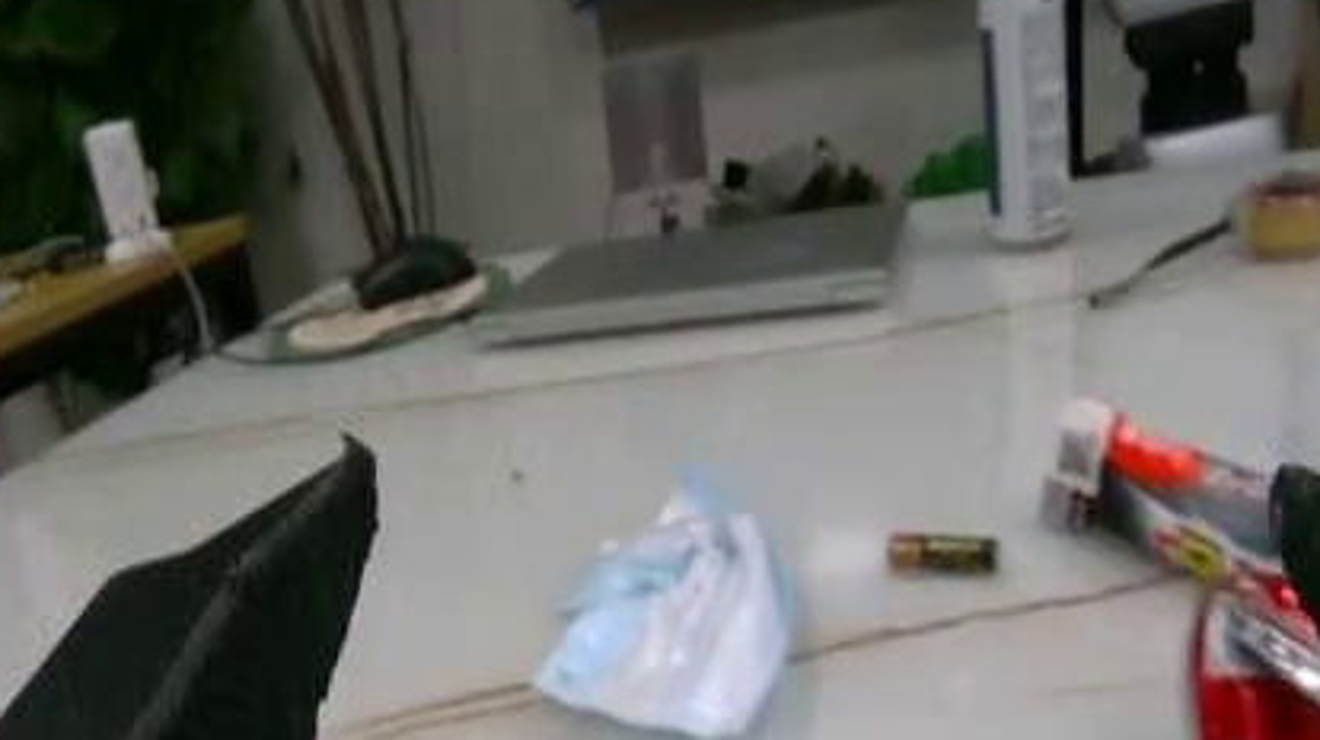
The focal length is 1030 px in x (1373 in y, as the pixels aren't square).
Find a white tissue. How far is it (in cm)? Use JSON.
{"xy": [677, 623], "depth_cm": 38.7}
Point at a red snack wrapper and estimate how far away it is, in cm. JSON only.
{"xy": [1264, 735], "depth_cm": 23.6}
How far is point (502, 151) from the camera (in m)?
2.684
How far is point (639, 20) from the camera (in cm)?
249.2
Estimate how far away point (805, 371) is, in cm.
60.1
